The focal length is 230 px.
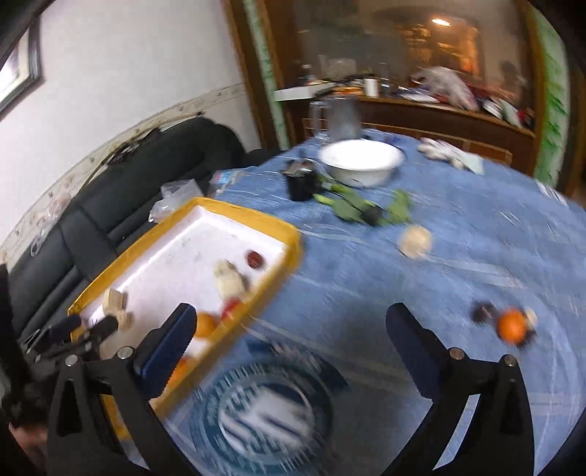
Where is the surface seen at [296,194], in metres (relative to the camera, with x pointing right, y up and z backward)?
(0.011, 0.079, -0.375)

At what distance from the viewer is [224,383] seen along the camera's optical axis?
18.1 centimetres

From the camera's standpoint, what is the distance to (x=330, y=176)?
0.375m

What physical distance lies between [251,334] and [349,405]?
122 millimetres

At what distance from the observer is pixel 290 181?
1.196 feet

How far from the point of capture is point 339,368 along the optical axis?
0.586ft

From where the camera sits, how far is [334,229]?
1.026 ft

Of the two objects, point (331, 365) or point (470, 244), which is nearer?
point (331, 365)

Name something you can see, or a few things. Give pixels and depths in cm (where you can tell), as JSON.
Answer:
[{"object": "pale chunk", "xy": [414, 240], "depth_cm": 23.6}, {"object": "orange", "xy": [512, 325]}, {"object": "tray", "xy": [293, 240], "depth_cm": 25.5}, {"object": "glass jug", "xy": [342, 117]}, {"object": "white bowl", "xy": [361, 161], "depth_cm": 41.6}, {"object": "black cup", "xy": [300, 185], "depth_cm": 36.0}]

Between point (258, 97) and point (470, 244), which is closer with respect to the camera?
point (470, 244)

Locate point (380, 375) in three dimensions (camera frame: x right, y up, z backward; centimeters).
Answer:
(8.1, -11.9, -16.4)

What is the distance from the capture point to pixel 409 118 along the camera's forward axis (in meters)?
0.675

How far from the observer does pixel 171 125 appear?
102.1cm

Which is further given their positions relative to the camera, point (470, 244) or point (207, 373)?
point (470, 244)

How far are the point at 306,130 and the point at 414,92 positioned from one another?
0.582 metres

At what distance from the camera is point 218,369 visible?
0.193 m

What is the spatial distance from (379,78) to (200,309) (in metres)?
1.068

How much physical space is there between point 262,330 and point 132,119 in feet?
4.169
